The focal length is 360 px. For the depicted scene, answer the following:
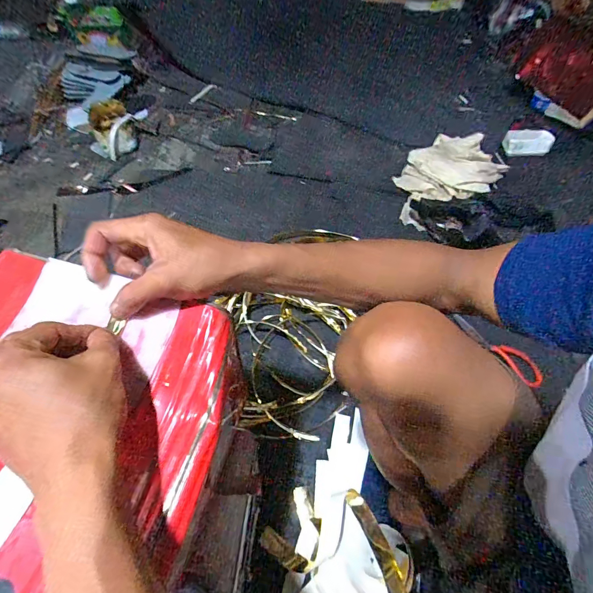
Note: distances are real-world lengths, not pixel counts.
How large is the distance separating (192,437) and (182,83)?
151.3cm

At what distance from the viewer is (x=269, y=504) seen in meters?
0.641

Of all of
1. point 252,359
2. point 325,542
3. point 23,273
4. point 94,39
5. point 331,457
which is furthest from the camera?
point 94,39

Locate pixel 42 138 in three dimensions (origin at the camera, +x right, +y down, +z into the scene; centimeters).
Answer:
(-91.1, -56.7, 127.8)

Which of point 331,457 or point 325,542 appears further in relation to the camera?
point 331,457

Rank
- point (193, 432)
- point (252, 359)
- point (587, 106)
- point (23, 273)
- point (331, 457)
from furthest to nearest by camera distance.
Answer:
point (587, 106), point (252, 359), point (331, 457), point (23, 273), point (193, 432)

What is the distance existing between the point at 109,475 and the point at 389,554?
0.547 metres

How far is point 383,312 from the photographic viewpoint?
32.2cm

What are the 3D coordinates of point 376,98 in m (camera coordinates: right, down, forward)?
(0.194, -0.479, 0.866)

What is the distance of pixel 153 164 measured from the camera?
45.74 inches

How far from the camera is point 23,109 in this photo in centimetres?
128.4

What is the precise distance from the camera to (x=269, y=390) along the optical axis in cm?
74.1

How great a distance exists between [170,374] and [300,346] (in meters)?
0.512

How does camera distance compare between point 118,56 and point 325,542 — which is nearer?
point 325,542

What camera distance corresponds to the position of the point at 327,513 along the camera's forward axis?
2.029 ft

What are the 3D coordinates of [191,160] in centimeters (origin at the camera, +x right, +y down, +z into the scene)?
(-35.0, -45.6, 119.2)

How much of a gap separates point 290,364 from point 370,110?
66.6 centimetres

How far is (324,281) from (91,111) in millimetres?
1335

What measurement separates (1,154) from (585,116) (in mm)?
1866

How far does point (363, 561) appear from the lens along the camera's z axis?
575 millimetres

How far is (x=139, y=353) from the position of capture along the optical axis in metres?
0.297

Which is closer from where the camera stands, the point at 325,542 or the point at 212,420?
the point at 212,420

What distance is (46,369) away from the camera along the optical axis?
21.5 cm
